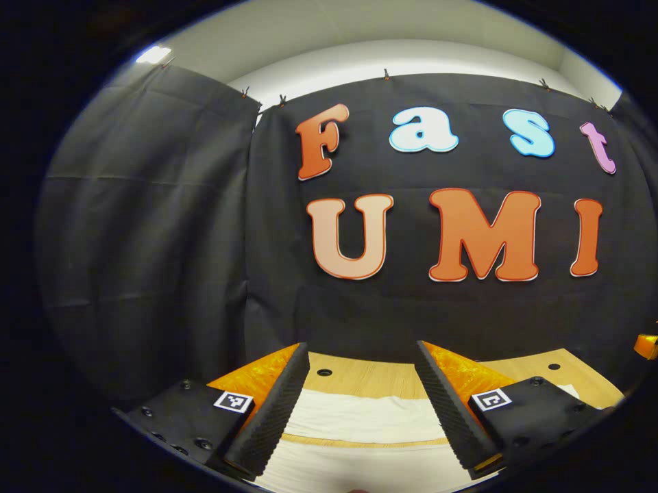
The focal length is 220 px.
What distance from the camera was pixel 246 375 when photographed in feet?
0.329

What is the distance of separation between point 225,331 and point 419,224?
2.914 ft

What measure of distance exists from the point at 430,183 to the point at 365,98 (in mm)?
535

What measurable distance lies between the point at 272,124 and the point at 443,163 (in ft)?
2.623

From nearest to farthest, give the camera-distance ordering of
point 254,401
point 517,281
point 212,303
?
1. point 254,401
2. point 517,281
3. point 212,303

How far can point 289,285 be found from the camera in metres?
0.890

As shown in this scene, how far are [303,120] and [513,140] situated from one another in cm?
85.3

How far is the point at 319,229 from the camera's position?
0.819 m

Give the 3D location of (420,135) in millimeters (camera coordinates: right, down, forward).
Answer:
(301, -442, 622)

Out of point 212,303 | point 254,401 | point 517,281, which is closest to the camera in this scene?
point 254,401

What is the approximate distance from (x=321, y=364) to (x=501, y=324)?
2.329ft

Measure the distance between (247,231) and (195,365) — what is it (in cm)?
70.7

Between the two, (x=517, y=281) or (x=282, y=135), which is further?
(x=282, y=135)

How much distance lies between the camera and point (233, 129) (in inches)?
31.42

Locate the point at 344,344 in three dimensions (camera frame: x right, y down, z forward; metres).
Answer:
(0.054, 0.465, 0.836)

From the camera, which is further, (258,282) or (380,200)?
(258,282)

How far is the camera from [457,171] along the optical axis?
0.567 meters

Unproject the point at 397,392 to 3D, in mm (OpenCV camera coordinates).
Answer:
(204, 548, 544)

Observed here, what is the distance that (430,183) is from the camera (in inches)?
24.10

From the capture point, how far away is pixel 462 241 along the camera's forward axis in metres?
0.564

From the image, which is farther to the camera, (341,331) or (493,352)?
(341,331)

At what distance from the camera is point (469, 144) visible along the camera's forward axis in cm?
53.7

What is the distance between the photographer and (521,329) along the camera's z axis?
46.5 centimetres
